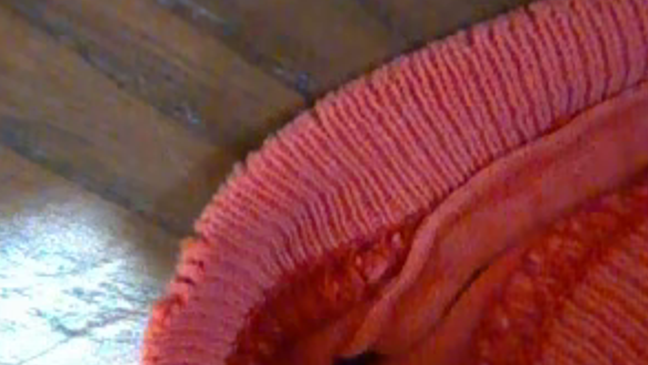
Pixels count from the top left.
distance camera pixel 352,328
Measure in cm.
7.0 centimetres.
What's the depth of pixel 38,324 in this frame (cm)?
The depth is 6.8 centimetres.
Please tell me the depth of pixel 394,36 as seen from the camera. Measure in cm.
Pixel 394,36 sits about 5.5 centimetres away.
Depth estimate for pixel 461,200, please. Measure in cm.
6.3 centimetres, roughly.
